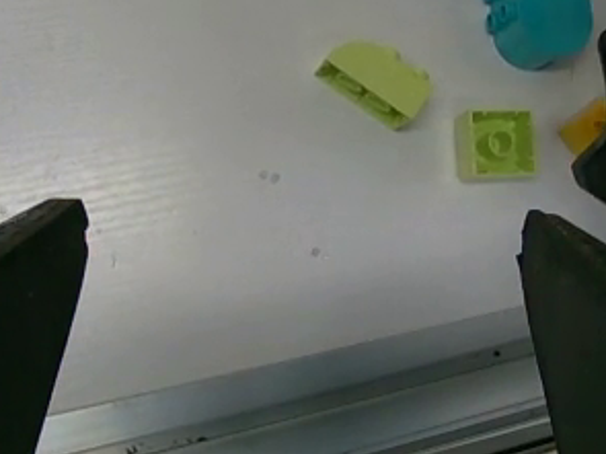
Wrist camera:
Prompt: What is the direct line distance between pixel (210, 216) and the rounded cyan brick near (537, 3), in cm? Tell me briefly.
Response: Around 18.1 centimetres.

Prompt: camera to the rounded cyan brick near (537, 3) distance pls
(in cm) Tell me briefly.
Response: Looks like 36.5 centimetres.

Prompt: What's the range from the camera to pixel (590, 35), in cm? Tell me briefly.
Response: Roughly 37.0 centimetres.

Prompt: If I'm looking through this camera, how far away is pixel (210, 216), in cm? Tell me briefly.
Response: It's roughly 36.8 centimetres from the lens.

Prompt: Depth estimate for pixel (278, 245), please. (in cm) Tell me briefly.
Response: I'd estimate 37.2 centimetres.

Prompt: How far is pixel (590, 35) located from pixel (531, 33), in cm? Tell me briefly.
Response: Looks like 3.1 centimetres.

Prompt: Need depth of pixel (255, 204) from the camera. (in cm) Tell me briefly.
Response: Around 37.1 centimetres.

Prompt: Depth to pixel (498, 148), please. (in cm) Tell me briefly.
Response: The camera is 37.5 centimetres from pixel (498, 148).

